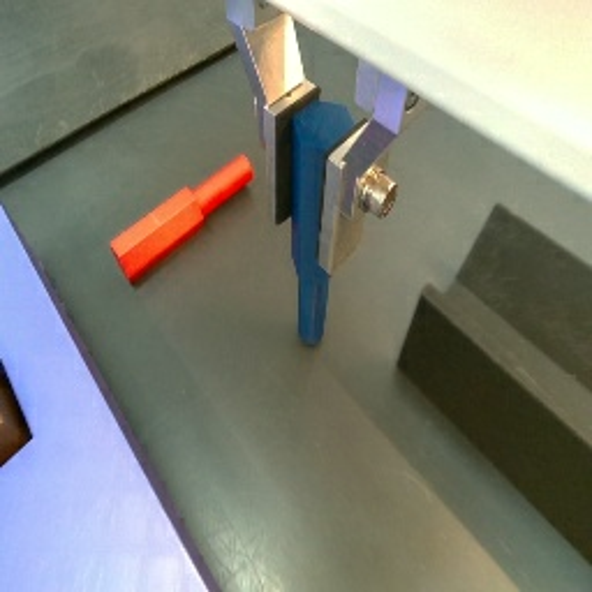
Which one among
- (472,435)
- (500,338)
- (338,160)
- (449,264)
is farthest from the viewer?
(449,264)

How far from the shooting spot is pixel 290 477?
0.171 m

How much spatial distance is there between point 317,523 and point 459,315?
0.093m

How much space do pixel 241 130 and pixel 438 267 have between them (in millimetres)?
175

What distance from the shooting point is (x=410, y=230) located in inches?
9.65

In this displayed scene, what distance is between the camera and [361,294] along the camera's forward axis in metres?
0.220

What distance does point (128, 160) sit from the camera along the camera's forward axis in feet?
0.923

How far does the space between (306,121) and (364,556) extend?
0.450ft

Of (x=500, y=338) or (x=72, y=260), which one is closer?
(x=500, y=338)

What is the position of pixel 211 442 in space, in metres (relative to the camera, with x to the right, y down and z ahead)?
(-0.038, 0.054, 0.179)

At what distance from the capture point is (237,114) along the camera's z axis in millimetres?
309

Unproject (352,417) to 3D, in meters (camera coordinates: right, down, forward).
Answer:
(0.032, 0.045, 0.185)

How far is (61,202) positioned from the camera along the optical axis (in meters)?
0.260

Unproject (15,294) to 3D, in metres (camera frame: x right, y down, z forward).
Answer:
(-0.118, -0.001, 0.154)

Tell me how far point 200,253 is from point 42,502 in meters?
0.142

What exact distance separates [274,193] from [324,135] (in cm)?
2.7

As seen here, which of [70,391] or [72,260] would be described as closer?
[70,391]

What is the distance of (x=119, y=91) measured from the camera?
0.303m

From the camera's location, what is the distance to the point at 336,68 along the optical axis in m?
0.344

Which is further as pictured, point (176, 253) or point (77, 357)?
point (176, 253)

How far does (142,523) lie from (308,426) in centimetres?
9.0

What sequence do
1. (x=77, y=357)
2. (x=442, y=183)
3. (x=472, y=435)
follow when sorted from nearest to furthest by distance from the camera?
1. (x=77, y=357)
2. (x=472, y=435)
3. (x=442, y=183)

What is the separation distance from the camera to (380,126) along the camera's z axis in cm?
10.0
